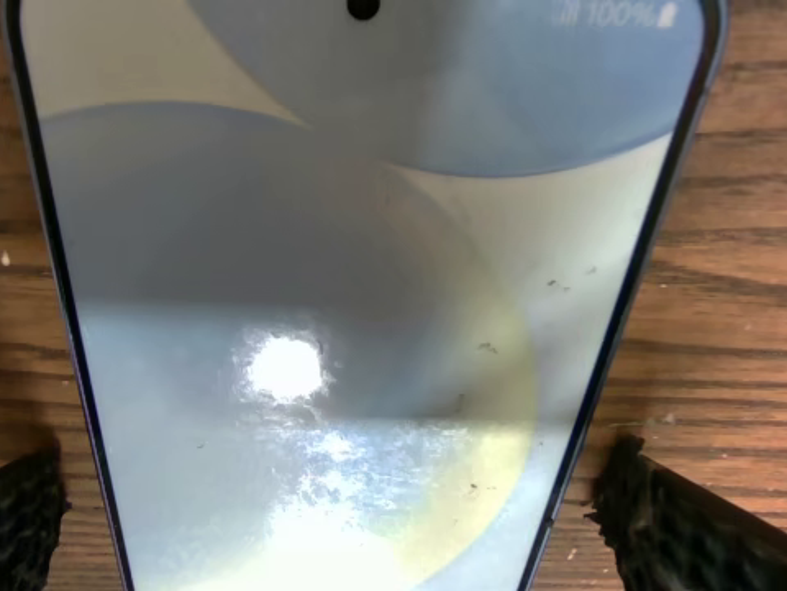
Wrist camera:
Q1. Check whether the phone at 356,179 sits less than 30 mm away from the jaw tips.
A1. No

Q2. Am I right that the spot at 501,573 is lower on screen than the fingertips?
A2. Yes

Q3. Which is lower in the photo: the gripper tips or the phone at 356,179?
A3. The gripper tips

